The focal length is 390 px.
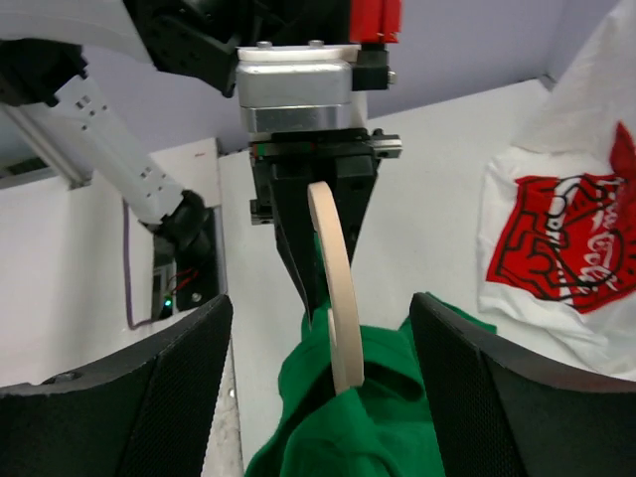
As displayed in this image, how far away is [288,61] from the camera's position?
140mm

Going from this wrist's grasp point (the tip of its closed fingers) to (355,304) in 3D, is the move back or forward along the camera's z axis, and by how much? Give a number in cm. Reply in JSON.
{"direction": "back", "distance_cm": 2.9}

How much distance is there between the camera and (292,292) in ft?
2.026

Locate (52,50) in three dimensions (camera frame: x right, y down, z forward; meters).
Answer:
(-0.269, -0.191, 0.380)

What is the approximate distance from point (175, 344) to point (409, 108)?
34.47 inches

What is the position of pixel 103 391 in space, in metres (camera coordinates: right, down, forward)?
(-0.037, 0.024, 0.065)

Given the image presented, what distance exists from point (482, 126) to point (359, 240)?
0.357 meters

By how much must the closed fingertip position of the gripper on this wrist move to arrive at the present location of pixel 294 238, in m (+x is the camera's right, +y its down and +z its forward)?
(-0.016, -0.022, 0.069)

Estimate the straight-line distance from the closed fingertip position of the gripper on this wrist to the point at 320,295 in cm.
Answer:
8.9

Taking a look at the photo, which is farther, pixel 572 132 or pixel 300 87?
pixel 572 132

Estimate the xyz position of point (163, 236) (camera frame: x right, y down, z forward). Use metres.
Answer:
(-0.235, -0.012, 0.564)

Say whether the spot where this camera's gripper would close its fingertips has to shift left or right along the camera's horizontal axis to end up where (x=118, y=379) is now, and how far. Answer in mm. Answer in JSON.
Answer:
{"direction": "left", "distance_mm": 37}

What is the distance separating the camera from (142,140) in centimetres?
80.2

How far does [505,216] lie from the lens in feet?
2.097

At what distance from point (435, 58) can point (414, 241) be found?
1.342 feet

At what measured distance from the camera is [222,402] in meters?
0.532

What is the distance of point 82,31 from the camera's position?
0.918ft

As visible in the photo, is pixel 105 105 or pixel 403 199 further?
pixel 403 199

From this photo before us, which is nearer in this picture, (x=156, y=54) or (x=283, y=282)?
(x=156, y=54)

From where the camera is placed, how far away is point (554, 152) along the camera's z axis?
685 millimetres

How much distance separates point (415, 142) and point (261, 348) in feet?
1.590

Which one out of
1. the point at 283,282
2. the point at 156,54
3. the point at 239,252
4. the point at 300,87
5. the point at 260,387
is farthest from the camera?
the point at 239,252

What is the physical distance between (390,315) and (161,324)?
355 mm

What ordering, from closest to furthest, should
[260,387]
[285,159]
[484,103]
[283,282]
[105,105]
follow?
[285,159] → [105,105] → [260,387] → [283,282] → [484,103]

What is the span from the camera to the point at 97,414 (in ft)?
0.204

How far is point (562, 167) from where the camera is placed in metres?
0.658

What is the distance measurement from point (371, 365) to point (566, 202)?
21.57 inches
